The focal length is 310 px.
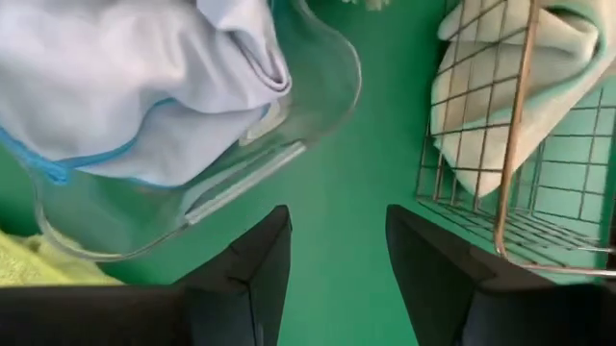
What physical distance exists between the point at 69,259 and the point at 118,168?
7.4 centimetres

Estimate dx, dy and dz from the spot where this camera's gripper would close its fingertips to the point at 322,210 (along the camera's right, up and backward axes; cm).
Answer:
(0.3, -1.4, -17.3)

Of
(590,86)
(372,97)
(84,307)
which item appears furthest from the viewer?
(372,97)

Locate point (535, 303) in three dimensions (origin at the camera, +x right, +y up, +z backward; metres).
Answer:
(0.033, -0.019, -0.045)

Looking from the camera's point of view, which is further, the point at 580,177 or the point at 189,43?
the point at 580,177

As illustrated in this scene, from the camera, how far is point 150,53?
0.165 m

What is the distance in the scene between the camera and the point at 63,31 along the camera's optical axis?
0.158 m

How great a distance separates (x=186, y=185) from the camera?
0.812 ft

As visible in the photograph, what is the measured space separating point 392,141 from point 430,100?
58 mm

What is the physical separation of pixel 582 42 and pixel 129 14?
27.5 cm

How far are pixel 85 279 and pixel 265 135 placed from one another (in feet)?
0.525

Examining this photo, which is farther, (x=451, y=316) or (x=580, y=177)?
(x=580, y=177)

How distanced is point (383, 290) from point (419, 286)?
0.803ft

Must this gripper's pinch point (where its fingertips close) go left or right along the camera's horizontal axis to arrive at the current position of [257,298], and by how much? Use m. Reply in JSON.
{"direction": "left", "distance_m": 0.021}

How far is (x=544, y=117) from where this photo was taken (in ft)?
0.763

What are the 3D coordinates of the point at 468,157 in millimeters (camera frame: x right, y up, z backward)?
(143, 15, -278)

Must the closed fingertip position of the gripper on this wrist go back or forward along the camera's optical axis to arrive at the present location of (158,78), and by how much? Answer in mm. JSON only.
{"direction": "forward", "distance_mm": 54}

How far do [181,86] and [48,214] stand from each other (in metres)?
0.148

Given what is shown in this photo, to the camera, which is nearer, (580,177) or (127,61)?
(127,61)

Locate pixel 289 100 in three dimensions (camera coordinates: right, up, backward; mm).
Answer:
(-16, 62, -264)

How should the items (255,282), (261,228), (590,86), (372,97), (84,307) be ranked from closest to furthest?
(84,307)
(255,282)
(261,228)
(590,86)
(372,97)

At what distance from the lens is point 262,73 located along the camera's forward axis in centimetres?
18.4

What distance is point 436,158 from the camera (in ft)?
1.016

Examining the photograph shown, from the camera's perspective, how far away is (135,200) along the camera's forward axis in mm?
239

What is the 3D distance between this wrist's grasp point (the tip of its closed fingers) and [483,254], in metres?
0.049

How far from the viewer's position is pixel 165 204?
0.804 feet

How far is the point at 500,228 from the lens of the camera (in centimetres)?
17.8
